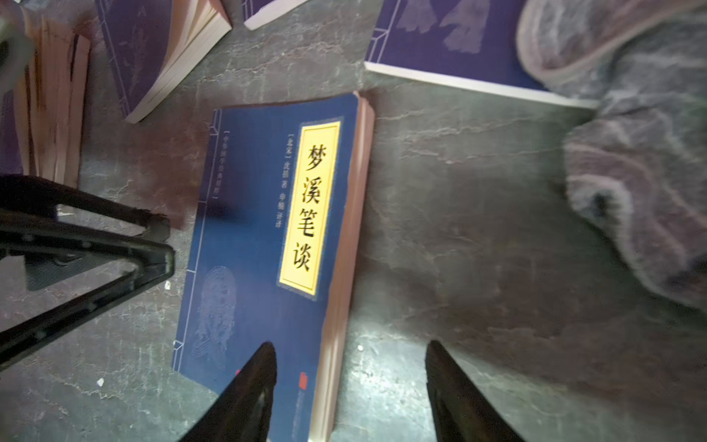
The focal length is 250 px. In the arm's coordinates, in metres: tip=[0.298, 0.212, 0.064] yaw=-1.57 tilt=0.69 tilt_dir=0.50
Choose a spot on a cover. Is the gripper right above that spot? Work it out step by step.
Cover: at (281, 149)
Spot straight below the gripper: (384, 323)
Gap right in the image: about -0.066 m
Gap up in the image: about 0.103 m
Image right, in the arm's axes = (cos(yaw), sin(yaw)) = (cos(-1.57), sin(-1.57)) = (0.001, -1.000)
Image up, in the arm's axes = (-sin(yaw), cos(yaw)) = (1.000, 0.001)
Move = gap right * image right + gap up * image up = -0.066 * (0.001, -1.000) + 0.103 * (1.000, 0.001) = (0.103, 0.066) m
Target = tip + move = (0.298, 0.212) + (0.103, 0.066) = (0.401, 0.278) m
Length of the move = sqrt(0.103^2 + 0.066^2) = 0.122 m
Lined up (within 0.02 m)? 0.122 >= 0.02, so no
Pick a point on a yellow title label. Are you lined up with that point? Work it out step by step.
Yellow title label: at (315, 168)
Spot straight below the gripper: (384, 323)
Gap right in the image: about -0.037 m
Gap up in the image: about 0.086 m
Image right, in the arm's axes = (cos(yaw), sin(yaw)) = (cos(-1.57), sin(-1.57)) = (0.001, -1.000)
Image up, in the arm's axes = (-sin(yaw), cos(yaw)) = (1.000, 0.001)
Move = gap right * image right + gap up * image up = -0.037 * (0.001, -1.000) + 0.086 * (1.000, 0.001) = (0.086, 0.037) m
Target = tip + move = (0.298, 0.212) + (0.086, 0.037) = (0.384, 0.249) m
Length of the move = sqrt(0.086^2 + 0.037^2) = 0.094 m
Lined up (within 0.02 m)? 0.094 >= 0.02, so no
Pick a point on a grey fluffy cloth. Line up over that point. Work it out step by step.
Grey fluffy cloth: at (622, 52)
Spot straight below the gripper: (384, 323)
Gap right in the image: about 0.099 m
Gap up in the image: about 0.107 m
Image right, in the arm's axes = (cos(yaw), sin(yaw)) = (cos(-1.57), sin(-1.57)) = (0.001, -1.000)
Image up, in the arm's axes = (-sin(yaw), cos(yaw)) = (1.000, 0.001)
Move = gap right * image right + gap up * image up = 0.099 * (0.001, -1.000) + 0.107 * (1.000, 0.001) = (0.107, -0.099) m
Target = tip + move = (0.298, 0.212) + (0.107, -0.099) = (0.405, 0.113) m
Length of the move = sqrt(0.107^2 + (-0.099)^2) = 0.146 m
Lined up before moving (within 0.02 m)? 0.146 >= 0.02, so no
